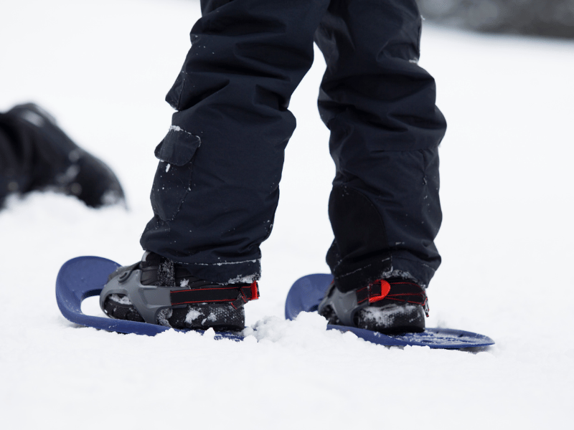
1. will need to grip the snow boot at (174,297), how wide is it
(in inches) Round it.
5 in.
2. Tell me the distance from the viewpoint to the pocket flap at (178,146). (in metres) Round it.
1.32 m.
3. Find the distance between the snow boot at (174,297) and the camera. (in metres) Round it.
1.35 m.
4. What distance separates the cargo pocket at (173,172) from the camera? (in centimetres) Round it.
133 cm.
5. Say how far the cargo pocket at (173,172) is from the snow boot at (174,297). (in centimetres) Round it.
24 cm.
